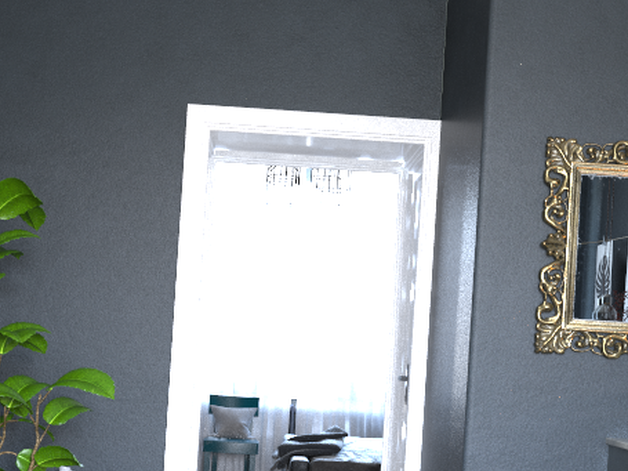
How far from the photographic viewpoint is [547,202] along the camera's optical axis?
4382mm

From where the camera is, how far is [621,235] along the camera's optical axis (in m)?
4.40

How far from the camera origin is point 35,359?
5409 millimetres

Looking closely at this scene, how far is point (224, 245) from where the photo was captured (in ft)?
33.0

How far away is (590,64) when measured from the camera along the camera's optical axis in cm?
448

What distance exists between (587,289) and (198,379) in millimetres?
2587

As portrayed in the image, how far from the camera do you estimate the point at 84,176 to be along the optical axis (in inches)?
216

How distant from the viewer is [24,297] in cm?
543

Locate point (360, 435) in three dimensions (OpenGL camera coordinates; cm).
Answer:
(38, -164, -995)

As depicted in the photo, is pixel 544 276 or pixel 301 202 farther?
pixel 301 202

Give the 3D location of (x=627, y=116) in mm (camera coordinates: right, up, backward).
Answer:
(1123, 422, -4463)

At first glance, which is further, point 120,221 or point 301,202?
point 301,202

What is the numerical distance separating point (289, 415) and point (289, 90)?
4.89 metres

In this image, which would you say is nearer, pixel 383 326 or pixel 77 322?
pixel 77 322

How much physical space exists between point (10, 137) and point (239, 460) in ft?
16.4

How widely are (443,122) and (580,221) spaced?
1213mm

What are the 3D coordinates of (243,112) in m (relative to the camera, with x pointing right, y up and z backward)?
(-0.32, 0.55, -5.52)

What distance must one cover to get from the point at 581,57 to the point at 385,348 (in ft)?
18.8

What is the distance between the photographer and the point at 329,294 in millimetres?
10026

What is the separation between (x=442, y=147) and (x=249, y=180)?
187 inches

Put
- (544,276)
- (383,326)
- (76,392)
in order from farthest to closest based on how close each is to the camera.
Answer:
1. (383,326)
2. (76,392)
3. (544,276)

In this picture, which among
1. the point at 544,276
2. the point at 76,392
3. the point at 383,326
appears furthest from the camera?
the point at 383,326

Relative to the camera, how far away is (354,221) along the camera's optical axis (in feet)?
33.2
